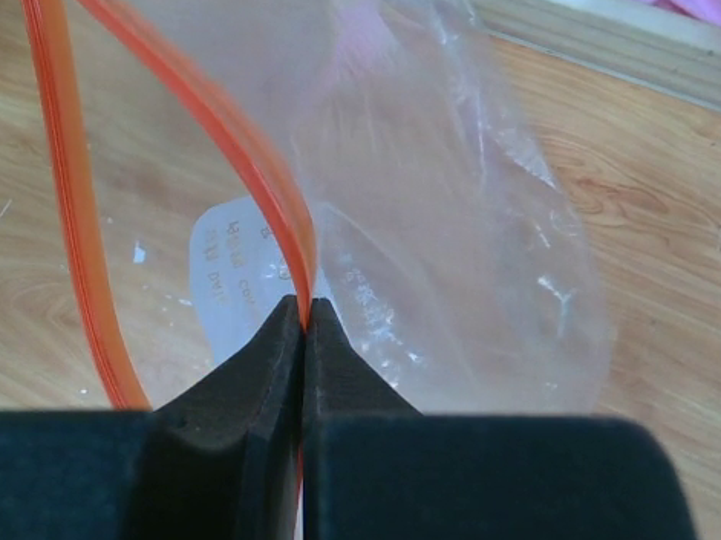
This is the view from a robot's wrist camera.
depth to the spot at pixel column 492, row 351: 34.2 cm
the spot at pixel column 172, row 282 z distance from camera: 35.3 cm
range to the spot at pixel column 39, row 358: 34.8 cm
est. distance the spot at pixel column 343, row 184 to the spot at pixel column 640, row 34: 18.1 cm
